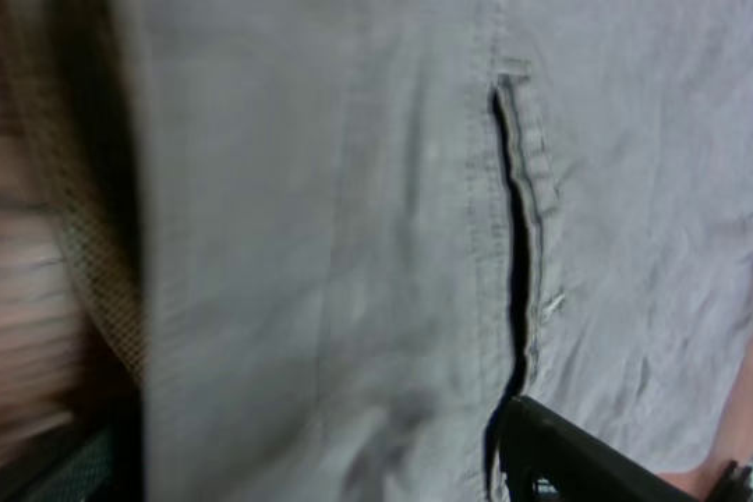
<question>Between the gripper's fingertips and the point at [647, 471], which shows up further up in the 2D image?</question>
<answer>In the 2D image, the gripper's fingertips appear further up.</answer>
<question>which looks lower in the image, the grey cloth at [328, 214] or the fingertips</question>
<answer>In the image, the fingertips appear lower than the grey cloth at [328, 214].</answer>
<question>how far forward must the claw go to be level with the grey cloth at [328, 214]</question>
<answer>It's 1.4 cm.</answer>
